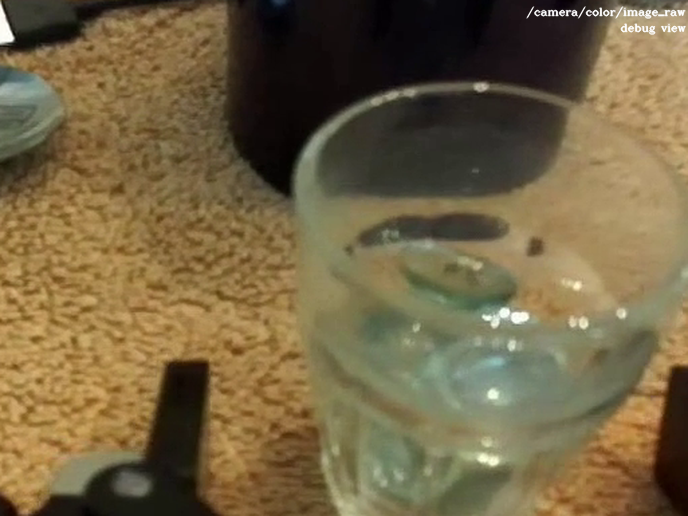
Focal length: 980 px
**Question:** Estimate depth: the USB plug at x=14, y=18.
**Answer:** Around 24.1 cm

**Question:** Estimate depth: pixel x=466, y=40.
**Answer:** Around 18.2 cm

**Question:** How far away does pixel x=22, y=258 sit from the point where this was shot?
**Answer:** Around 19.0 cm

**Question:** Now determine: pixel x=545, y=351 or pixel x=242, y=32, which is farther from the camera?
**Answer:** Pixel x=242, y=32

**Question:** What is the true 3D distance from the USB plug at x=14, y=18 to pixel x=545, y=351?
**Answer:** Around 17.8 cm

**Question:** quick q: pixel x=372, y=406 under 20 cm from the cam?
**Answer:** Yes

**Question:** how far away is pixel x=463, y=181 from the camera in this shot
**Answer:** Around 14.9 cm

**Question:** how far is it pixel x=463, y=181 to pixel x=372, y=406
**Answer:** Around 3.9 cm

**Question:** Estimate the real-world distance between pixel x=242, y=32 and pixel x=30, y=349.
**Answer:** Around 7.9 cm

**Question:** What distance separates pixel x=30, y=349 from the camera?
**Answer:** Around 17.7 cm

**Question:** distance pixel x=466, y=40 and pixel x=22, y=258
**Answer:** Around 9.4 cm

